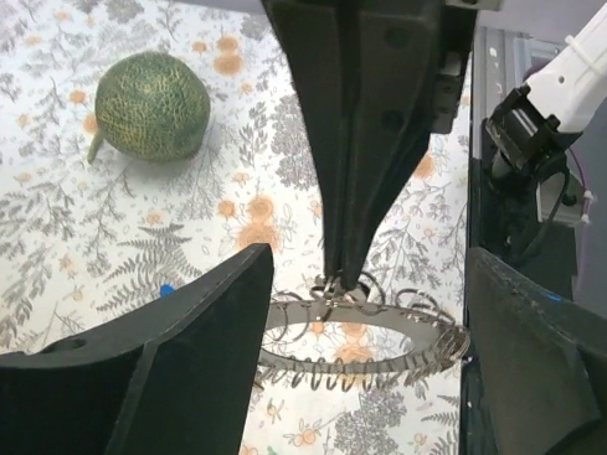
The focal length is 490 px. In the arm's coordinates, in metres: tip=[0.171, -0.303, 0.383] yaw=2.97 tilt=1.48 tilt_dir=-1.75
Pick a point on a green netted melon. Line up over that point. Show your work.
Green netted melon: at (153, 101)
Going straight down, the gripper lands at: (331, 436)
Gap right in the image ≈ -0.202 m
Gap up in the image ≈ 0.289 m
Image right, in the arm's axes = (cos(yaw), sin(yaw)) = (cos(2.97), sin(2.97)) = (-0.985, 0.171)
Image up, in the arm's axes = (-sin(yaw), cos(yaw)) = (-0.171, -0.985)
Move = gap right × image right + gap up × image up = -0.202 × (-0.985, 0.171) + 0.289 × (-0.171, -0.985) = (0.150, -0.319) m
New position = tip + move = (0.171, -0.303) + (0.150, -0.319) = (0.321, -0.622) m
Length of the move = √(0.150² + (-0.319)²) = 0.353 m
Lined up before moving (within 0.02 m)? 0.353 ≥ 0.02, so no
